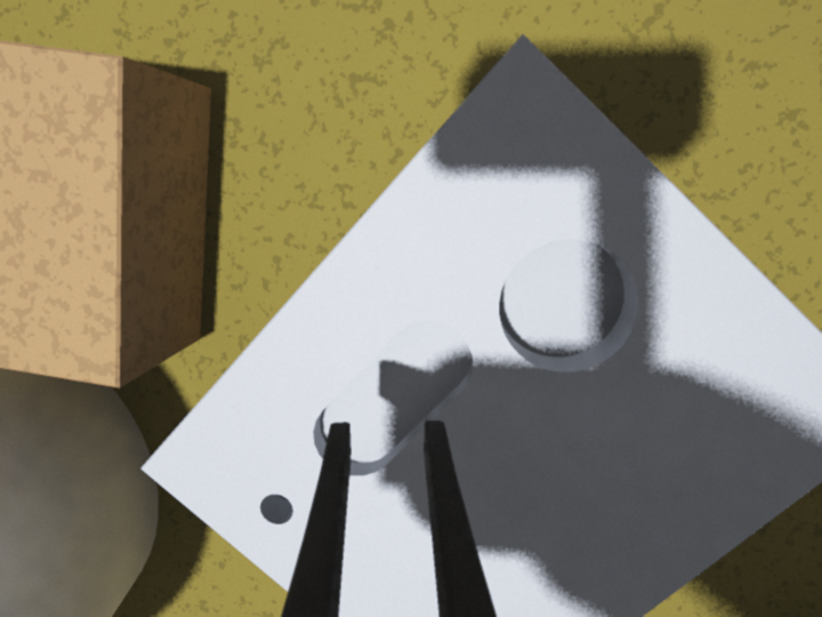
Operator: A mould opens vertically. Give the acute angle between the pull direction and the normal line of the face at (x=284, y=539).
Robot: 0 degrees
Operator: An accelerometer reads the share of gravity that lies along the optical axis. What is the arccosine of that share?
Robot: 14 degrees
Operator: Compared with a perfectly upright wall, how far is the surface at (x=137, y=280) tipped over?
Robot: 0 degrees
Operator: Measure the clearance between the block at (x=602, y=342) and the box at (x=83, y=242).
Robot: 19 millimetres
